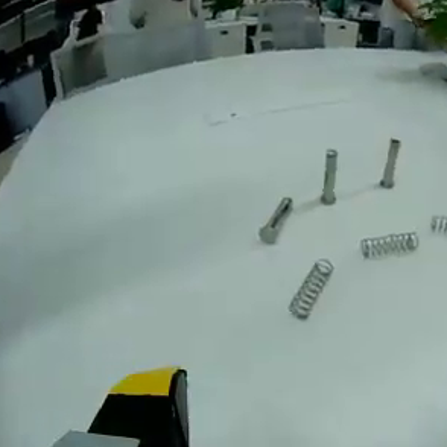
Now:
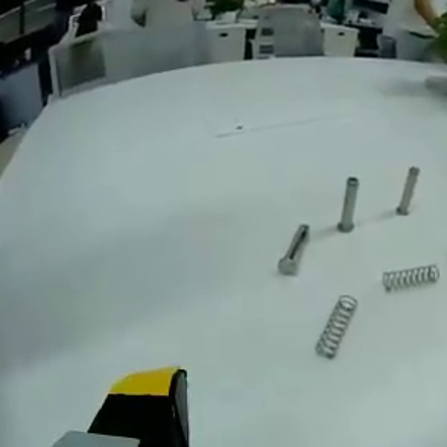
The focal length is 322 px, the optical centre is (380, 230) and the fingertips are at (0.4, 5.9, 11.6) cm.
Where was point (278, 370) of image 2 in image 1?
[253, 329]
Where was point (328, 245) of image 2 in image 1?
[311, 217]
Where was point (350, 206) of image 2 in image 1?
[331, 178]
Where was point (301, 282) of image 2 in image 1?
[281, 249]
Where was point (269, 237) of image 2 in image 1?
[254, 211]
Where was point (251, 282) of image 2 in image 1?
[233, 250]
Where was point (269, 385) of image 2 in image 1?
[243, 343]
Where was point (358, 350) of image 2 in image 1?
[333, 314]
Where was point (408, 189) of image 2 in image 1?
[390, 162]
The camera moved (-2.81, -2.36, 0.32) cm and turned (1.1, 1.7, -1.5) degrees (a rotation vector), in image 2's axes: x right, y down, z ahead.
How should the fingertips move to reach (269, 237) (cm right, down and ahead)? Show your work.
Match in image 1: (254, 211)
Lens distortion: too large to triangulate
Depth by eye ≈ 30.2 cm
Right of the camera ≈ -10.8 cm
Down from the camera ≈ 0.7 cm
Offset = (right, down, depth) - fingertips = (-10.8, 0.7, 30.2) - (0.4, 5.9, 11.6) = (-11.2, -5.2, 18.6) cm
If I closed now, would that point be between the fingertips? no
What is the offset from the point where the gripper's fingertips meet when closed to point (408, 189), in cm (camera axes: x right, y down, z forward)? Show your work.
Match in image 1: (390, 162)
Lens distortion: small
Without the rotation = (390, 162) rotated by (-1.1, -1.7, 1.5) degrees = (382, 169)
Shift in x = 382 - 408 = -26 px
Pixels from centre = 382 - 380 = 2 px
Depth = (focal length · move right - pixels from centre · move ahead) / shift = (322 · (-2.81) - 2 · 0.32) / (-26) = (-904.82 - 0.64) / (-26) = -905.46 / (-26) = 34.8 cm
Right of the camera = (x - centre x) · depth / focal length = (408 - 380) · 34.8 / 322 = 3.0 cm
Down from the camera = (y - centre y) · depth / focal length = (189 - 230) · 34.8 / 322 = -4.4 cm
Offset = (right, down, depth) - fingertips = (3.0, -4.4, 34.8) - (0.4, 5.9, 11.6) = (2.6, -10.3, 23.2) cm
If I closed now, would that point be between the fingertips? no
